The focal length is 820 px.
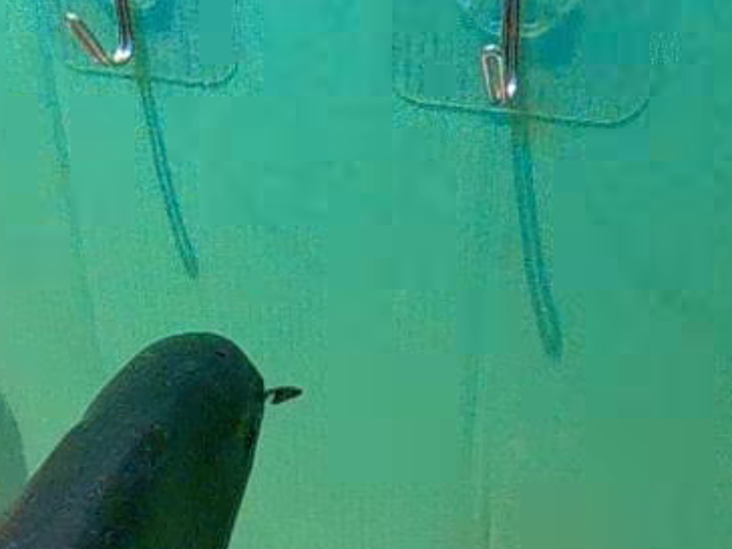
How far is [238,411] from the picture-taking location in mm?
90

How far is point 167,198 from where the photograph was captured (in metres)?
0.243

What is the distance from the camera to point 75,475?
0.227 feet

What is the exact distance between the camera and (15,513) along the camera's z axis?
0.067 metres

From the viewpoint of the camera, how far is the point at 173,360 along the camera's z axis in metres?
0.087

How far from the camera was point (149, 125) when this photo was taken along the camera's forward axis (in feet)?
0.774

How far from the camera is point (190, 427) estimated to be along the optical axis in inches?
3.09

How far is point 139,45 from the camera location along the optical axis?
0.227 meters
